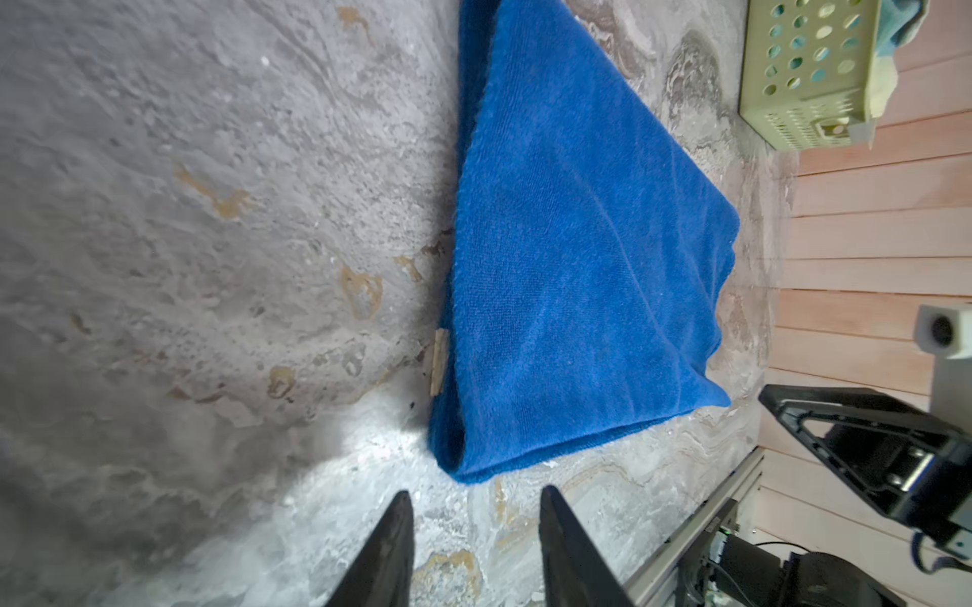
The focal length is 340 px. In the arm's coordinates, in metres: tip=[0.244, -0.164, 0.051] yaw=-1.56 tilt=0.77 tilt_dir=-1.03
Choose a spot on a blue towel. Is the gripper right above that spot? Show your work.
Blue towel: at (595, 226)
Where the gripper would land: (401, 450)
Offset right in the picture ≈ 0.096 m
Offset up in the picture ≈ 0.081 m
Picture right, in the arm's axes = (cos(yaw), sin(yaw)) = (cos(-1.56), sin(-1.56)) = (0.011, -1.000)
Picture up, in the arm's axes = (-sin(yaw), cos(yaw)) = (1.000, 0.011)
Move = offset right * picture right + offset up * picture up = 0.096 * (0.011, -1.000) + 0.081 * (1.000, 0.011) = (0.082, -0.095) m
Target = tip + move = (0.244, -0.164) + (0.082, -0.095) = (0.326, -0.259) m
Length of the move = sqrt(0.082^2 + (-0.095)^2) = 0.125 m
Lined up (within 0.02 m)? 0.125 >= 0.02, so no
